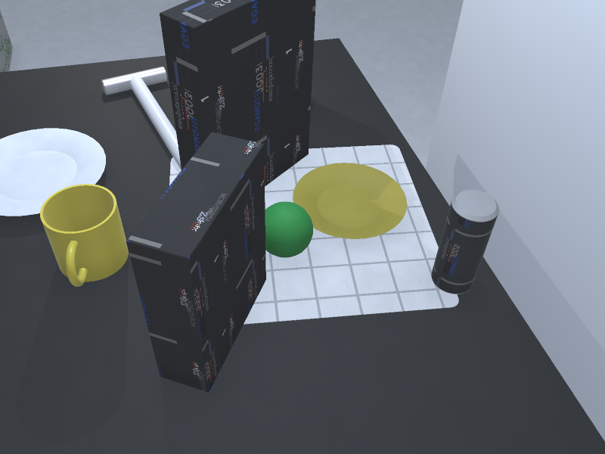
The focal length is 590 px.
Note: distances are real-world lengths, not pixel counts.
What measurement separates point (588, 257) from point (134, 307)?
2.451 ft

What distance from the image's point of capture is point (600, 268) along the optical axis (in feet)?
3.226

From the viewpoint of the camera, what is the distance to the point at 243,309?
0.685 m

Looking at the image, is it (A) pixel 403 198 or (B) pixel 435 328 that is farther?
(A) pixel 403 198

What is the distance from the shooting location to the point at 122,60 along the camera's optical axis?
44.58 inches

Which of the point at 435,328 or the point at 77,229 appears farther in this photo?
the point at 77,229

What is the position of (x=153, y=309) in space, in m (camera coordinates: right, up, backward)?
(-0.140, -0.077, -0.560)

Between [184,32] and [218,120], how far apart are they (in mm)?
122

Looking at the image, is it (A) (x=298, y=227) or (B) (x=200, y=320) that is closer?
(B) (x=200, y=320)

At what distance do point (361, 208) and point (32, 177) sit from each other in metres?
0.486

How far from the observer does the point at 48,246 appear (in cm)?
78.4

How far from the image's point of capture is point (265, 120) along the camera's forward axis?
802mm

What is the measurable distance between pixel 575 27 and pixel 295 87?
18.83 inches

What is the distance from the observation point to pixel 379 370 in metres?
0.665

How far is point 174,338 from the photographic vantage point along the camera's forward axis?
0.584 meters

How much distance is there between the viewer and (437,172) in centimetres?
150.9

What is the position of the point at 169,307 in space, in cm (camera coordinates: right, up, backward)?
(-12.3, -7.4, -54.9)
